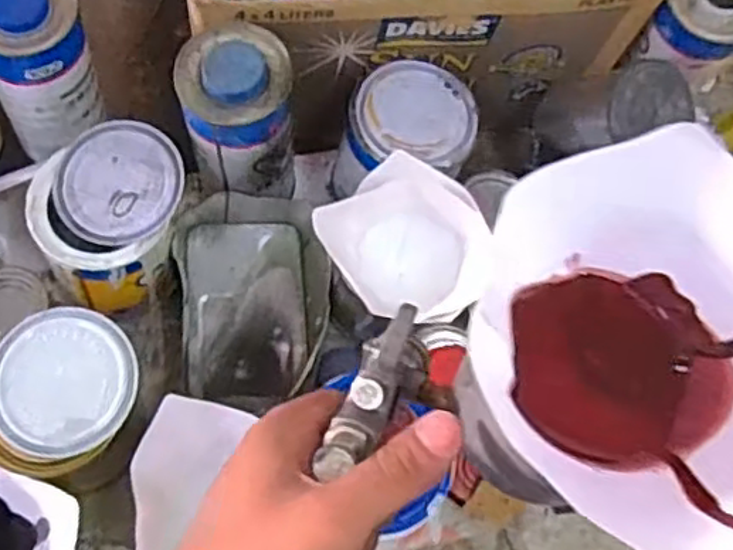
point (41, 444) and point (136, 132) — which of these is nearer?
point (41, 444)

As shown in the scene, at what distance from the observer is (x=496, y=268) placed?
0.987ft

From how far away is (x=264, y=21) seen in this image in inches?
23.50

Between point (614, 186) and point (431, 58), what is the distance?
1.419ft

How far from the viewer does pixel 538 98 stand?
762mm

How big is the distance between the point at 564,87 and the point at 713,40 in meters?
0.130

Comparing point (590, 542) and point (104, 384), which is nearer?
point (104, 384)

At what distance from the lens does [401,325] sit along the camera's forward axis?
37.2cm

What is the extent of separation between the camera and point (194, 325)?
2.322ft

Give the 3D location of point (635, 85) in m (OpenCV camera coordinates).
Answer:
(0.210, -0.153, 0.672)

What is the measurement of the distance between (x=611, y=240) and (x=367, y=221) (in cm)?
35.5

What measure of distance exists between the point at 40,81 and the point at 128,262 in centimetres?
15.8

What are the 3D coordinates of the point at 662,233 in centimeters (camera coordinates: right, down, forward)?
(10.0, -1.6, 29.9)

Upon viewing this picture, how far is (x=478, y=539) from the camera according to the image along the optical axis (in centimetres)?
140.0

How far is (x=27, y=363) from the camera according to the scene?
527 millimetres

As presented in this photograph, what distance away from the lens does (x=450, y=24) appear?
648 mm

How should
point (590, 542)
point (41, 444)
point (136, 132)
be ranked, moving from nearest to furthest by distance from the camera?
point (41, 444) < point (136, 132) < point (590, 542)

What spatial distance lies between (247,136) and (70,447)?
24.2cm

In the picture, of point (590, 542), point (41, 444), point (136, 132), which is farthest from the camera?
point (590, 542)

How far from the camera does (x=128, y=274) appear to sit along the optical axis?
612mm

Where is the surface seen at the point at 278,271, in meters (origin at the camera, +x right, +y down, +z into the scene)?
(-0.080, -0.005, 0.720)

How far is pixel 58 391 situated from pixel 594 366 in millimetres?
359
